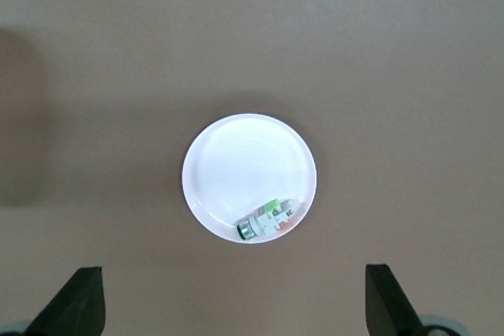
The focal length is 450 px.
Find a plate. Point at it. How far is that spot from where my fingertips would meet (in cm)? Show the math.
Where the fingertips would meet: at (234, 274), depth: about 16.4 cm
Plate: at (246, 161), depth: about 62.3 cm
Ahead = object depth - fingertip depth = 62.3 - 16.4 = 45.9 cm
Right of the fingertips: about -1.3 cm
Down from the fingertips: about 0.9 cm
Straight-line distance = sqrt(ahead^2 + right^2 + down^2) = sqrt(45.9^2 + (-1.3)^2 + 0.9^2) = 45.9 cm
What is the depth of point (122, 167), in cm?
62.9
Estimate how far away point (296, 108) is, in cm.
61.4
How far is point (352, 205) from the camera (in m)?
0.633
